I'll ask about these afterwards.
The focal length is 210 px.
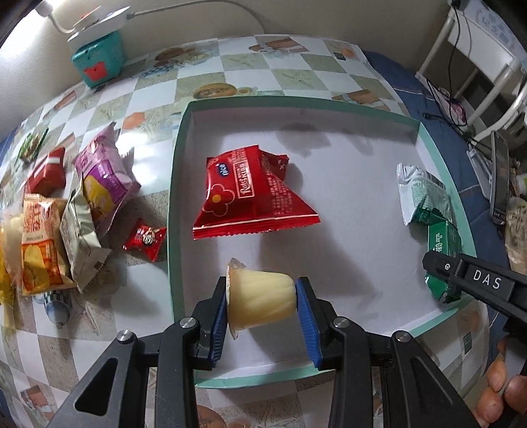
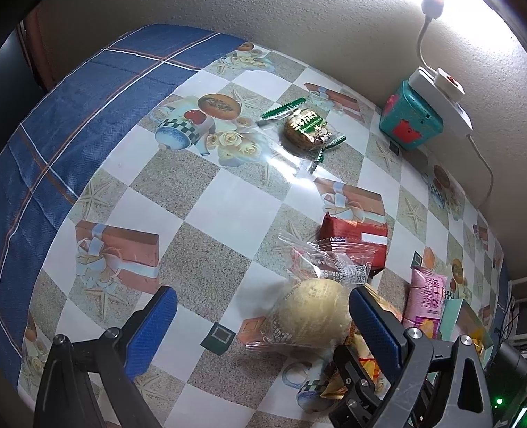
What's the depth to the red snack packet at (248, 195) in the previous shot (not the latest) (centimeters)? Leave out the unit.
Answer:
12.6
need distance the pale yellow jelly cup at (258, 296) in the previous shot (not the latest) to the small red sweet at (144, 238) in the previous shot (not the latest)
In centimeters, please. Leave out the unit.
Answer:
9.6
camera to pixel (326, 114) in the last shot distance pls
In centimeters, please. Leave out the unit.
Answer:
26.0
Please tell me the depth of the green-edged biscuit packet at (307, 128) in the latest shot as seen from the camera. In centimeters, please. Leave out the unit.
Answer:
21.2
